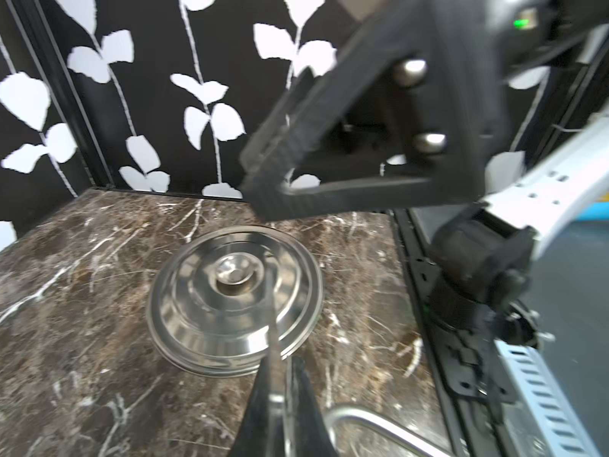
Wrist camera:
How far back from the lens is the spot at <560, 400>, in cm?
30.3 centimeters

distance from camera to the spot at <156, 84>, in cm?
51.7 centimeters

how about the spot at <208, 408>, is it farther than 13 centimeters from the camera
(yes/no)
yes

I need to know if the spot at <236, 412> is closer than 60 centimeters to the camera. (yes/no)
yes

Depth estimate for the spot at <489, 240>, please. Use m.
0.268 meters

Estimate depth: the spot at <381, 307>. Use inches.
15.0 inches

